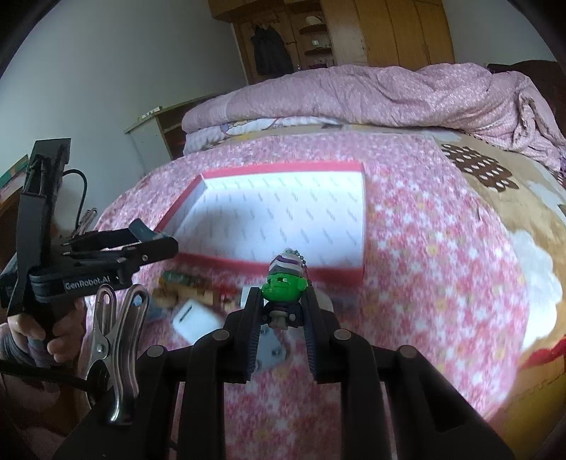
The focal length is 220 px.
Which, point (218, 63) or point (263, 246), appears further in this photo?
point (218, 63)

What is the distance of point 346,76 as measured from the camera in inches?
25.55

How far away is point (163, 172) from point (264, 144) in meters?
0.328

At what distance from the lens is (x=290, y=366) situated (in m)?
0.165

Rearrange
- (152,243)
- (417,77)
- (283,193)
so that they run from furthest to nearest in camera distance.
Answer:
(417,77)
(283,193)
(152,243)

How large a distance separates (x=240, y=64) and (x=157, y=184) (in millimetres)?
3395

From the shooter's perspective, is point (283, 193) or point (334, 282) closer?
point (334, 282)

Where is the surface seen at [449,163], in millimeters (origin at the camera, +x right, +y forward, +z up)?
(325, 316, 147)

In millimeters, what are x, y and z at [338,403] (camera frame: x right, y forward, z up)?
(44, 133, -132)

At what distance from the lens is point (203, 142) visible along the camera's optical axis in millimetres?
880

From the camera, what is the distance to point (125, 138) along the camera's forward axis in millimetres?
1259

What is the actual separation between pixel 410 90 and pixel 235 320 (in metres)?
0.773

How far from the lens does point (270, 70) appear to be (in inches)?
104.83

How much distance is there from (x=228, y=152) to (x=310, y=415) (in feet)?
2.016

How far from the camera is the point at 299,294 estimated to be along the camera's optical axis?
11.8 centimetres

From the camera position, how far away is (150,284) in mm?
263

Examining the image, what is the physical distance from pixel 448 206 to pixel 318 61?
3.300 meters

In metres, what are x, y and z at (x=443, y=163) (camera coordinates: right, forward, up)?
(0.310, 0.320, 0.145)

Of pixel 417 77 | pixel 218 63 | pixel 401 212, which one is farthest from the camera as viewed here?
pixel 218 63

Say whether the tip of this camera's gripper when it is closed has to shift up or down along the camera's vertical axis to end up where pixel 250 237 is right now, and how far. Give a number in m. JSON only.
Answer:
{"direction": "up", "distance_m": 0.038}

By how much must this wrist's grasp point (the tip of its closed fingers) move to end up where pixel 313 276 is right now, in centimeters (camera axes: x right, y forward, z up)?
(2.7, 6.8, 0.1)

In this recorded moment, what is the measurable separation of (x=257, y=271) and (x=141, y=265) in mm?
114

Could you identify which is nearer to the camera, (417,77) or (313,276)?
(313,276)

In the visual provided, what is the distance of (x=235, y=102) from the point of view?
768mm

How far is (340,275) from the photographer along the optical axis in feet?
0.615

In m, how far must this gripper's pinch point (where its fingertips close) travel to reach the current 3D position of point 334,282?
0.085

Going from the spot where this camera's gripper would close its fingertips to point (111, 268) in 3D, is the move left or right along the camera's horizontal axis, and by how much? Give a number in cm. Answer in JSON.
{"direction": "left", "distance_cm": 11.2}
